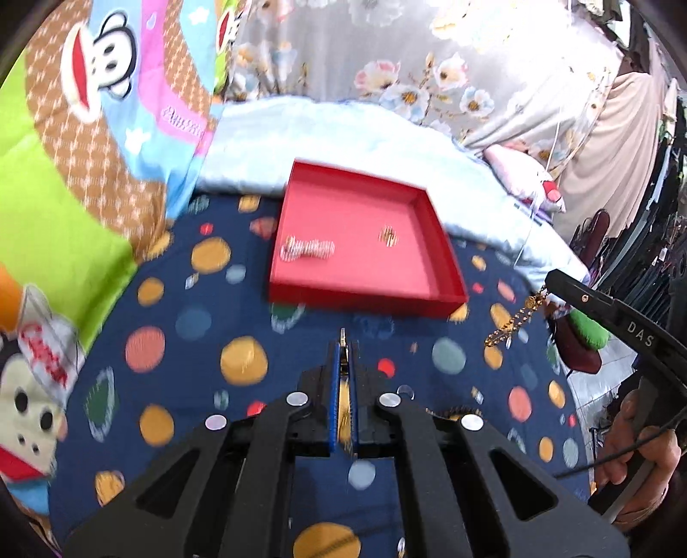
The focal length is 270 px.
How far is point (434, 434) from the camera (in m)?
0.062
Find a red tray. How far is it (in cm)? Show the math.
Position in the image: (413, 277)
Edge pixels: (277, 230), (453, 252)
Apparent size = √((453 - 277)² + (252 - 230)²) = 177 px
True size ≈ 25.2 cm
Depth = focal length × true size / apparent size = 270 × 25.2 / 177 = 38.4 cm
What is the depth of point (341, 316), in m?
0.298
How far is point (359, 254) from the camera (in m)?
0.367
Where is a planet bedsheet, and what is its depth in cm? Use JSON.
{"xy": [194, 344], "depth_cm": 22.7}
